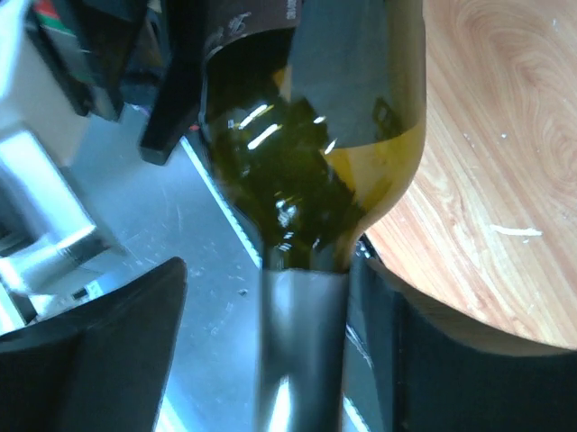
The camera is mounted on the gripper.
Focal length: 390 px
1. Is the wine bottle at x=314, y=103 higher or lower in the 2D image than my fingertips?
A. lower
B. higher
B
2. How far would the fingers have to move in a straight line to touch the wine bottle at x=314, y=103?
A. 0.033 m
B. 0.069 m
B
